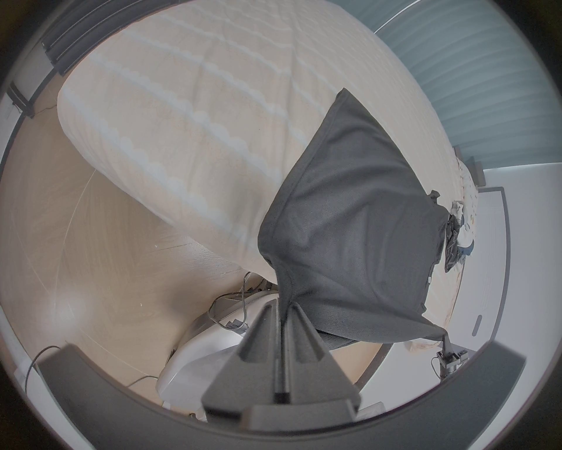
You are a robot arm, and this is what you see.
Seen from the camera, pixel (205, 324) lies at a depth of 371 mm.
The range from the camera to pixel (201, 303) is 523 mm.
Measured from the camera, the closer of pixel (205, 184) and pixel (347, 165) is pixel (205, 184).
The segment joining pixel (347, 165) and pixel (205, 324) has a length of 524 mm.
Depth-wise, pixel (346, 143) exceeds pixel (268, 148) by 43 mm.
